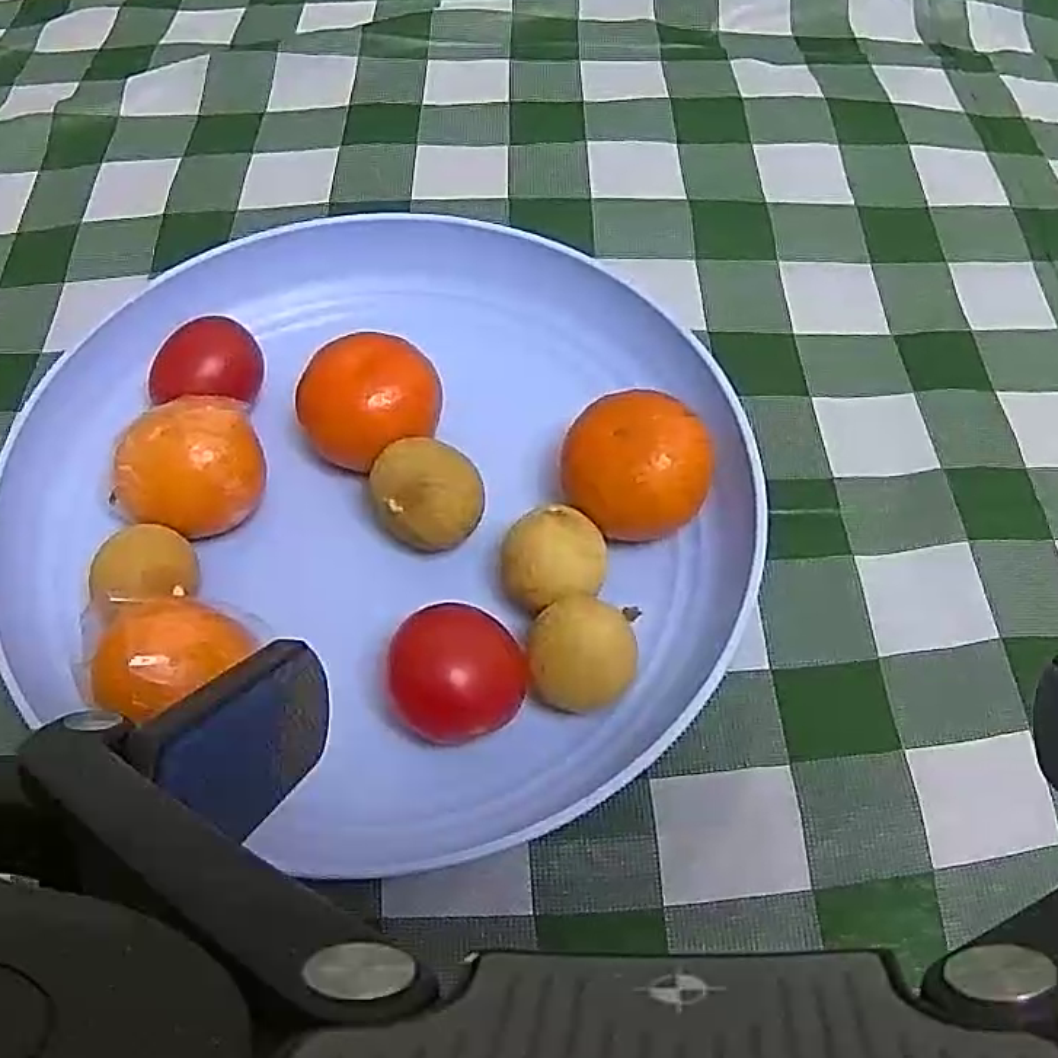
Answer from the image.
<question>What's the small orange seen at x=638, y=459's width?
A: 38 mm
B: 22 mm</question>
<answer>A</answer>
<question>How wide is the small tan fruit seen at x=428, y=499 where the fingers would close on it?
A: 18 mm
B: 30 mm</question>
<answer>B</answer>
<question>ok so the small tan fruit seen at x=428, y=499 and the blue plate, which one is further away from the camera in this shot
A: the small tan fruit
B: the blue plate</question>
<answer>B</answer>
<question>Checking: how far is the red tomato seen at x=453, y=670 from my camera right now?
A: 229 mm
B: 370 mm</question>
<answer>A</answer>
